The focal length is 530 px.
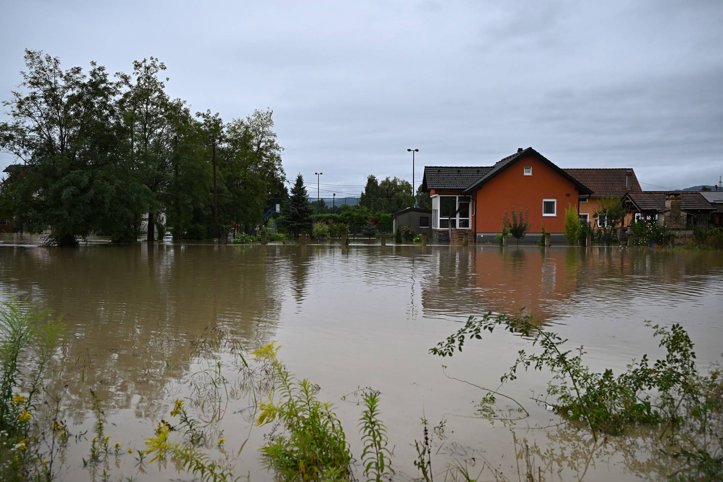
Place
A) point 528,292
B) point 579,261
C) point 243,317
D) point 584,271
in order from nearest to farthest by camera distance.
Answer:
point 243,317 < point 528,292 < point 584,271 < point 579,261

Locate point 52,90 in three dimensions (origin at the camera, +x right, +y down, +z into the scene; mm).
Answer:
(-18036, -8814, 31250)

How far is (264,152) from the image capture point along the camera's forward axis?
5150 cm

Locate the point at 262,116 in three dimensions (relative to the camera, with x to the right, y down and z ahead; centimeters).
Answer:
(-955, -1194, 5147)

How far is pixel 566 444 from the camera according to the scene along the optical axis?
156 inches

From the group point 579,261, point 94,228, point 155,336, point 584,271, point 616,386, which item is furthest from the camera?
point 94,228

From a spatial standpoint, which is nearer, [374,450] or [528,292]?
[374,450]

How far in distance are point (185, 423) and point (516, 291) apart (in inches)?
367

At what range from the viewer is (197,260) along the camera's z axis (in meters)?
22.3

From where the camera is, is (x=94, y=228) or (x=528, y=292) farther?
(x=94, y=228)

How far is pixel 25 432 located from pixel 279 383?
7.17ft

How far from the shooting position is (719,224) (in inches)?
1965

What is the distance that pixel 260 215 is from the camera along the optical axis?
160ft

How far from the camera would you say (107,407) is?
15.1ft

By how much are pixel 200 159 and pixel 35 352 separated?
34381 millimetres

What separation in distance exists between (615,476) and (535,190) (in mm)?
38779

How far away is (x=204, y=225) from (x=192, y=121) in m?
9.22

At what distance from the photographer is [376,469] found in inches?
131

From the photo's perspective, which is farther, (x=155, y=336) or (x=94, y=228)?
(x=94, y=228)

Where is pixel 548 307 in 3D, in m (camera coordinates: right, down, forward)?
(3.45, 1.23, 9.84)

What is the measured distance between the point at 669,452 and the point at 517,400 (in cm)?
137

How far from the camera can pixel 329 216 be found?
58.0m

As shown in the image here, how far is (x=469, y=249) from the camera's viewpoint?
103ft
